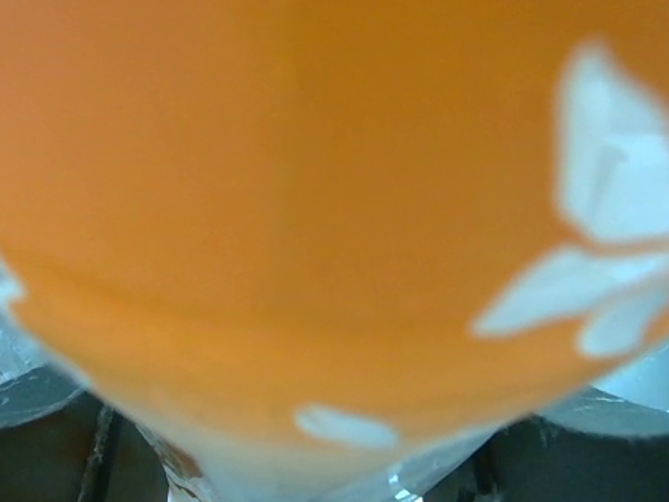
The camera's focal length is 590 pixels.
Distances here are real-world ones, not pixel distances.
pixel column 663, row 388 to pixel column 553, row 35 straight line ... 19 inches.
pixel column 553, row 35 depth (from camera) ... 2 inches.
depth reading for pixel column 663, row 388 ... 18 inches.
estimated depth of pixel column 386, row 98 ... 2 inches.
pixel column 511, row 38 to pixel column 663, row 378 straight line ... 19 inches.
pixel column 338, row 33 observed depth ... 2 inches.
depth of pixel column 511, row 38 ... 2 inches.
deeper object, pixel column 663, row 378 vs pixel column 247, row 59 ... Pixel column 663, row 378.
